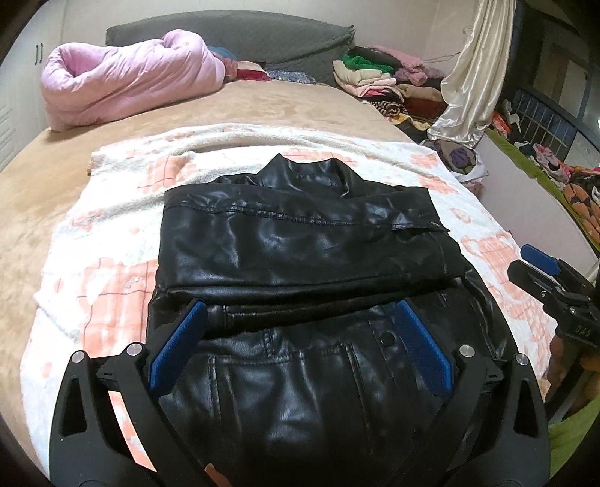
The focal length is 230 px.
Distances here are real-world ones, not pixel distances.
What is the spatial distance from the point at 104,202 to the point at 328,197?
36.6 cm

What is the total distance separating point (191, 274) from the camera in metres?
0.196

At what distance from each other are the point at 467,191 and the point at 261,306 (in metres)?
0.731

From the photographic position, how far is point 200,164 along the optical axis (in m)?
0.398

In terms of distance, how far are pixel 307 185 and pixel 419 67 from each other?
171.1 centimetres

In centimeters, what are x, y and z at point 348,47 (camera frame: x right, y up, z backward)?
(41.7, 164.7, -145.6)

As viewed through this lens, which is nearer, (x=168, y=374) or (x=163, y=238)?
(x=168, y=374)

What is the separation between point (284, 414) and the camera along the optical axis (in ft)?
0.470

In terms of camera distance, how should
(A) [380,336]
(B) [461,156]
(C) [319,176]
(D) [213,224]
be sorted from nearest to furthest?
(A) [380,336] → (D) [213,224] → (C) [319,176] → (B) [461,156]

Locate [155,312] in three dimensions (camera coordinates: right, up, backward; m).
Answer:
(-0.137, -0.072, -0.181)

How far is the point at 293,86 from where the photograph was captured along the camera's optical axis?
124.7 centimetres

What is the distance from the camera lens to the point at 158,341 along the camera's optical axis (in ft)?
0.233

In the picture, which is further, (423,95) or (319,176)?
(423,95)

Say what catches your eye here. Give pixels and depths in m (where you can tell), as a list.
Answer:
- grey headboard (233,33)
- rolled pink quilt (131,82): 0.514 m
- black leather jacket (300,247): 0.254 m

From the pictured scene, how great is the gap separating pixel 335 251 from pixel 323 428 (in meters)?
0.185

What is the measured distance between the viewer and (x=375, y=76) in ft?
4.227

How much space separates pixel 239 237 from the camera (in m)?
0.243

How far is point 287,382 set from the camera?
16.6 cm
